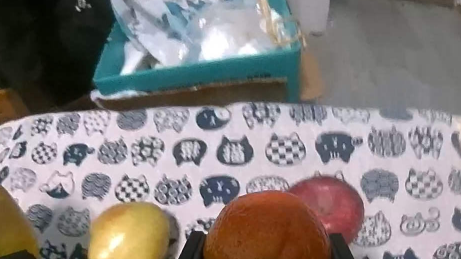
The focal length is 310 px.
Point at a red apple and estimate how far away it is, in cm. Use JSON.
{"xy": [332, 198], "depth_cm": 23.3}
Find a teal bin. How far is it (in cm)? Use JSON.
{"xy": [282, 62], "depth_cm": 46.3}
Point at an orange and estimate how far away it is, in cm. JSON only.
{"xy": [268, 247], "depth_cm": 9.2}
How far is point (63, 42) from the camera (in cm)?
55.9
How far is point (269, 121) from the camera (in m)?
0.33
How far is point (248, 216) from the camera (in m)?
0.10
